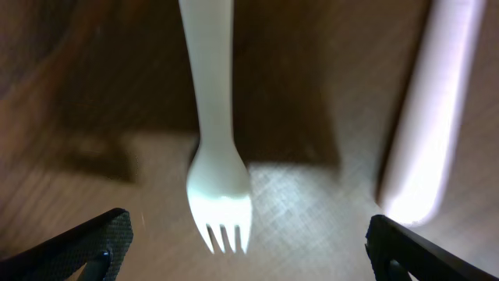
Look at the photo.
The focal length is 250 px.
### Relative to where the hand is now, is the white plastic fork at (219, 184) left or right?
Going by the photo, left.

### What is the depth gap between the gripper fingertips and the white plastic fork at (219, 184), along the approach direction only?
0.8 inches or so.

